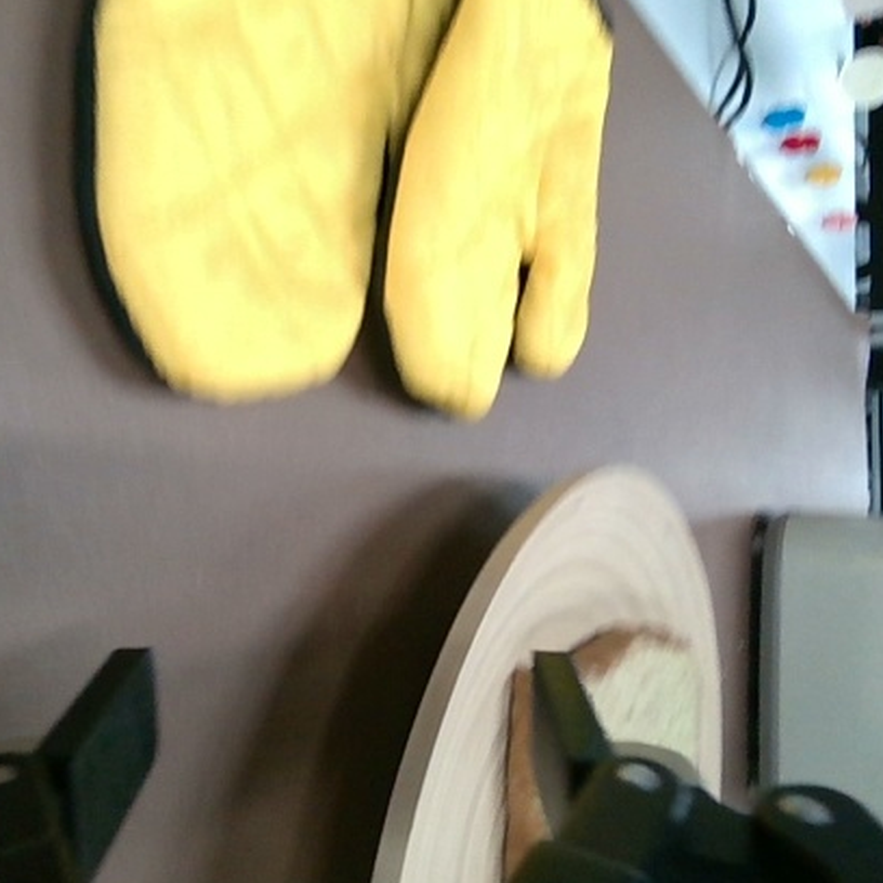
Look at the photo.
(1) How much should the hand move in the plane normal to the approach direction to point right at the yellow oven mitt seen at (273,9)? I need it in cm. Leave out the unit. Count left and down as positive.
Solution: [+2.1, -15.7]
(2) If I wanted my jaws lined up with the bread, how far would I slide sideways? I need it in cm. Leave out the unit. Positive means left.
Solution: -11.4
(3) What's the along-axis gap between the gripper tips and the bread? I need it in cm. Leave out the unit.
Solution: 18.6
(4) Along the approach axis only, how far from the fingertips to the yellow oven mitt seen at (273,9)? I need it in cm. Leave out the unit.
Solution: 6.4
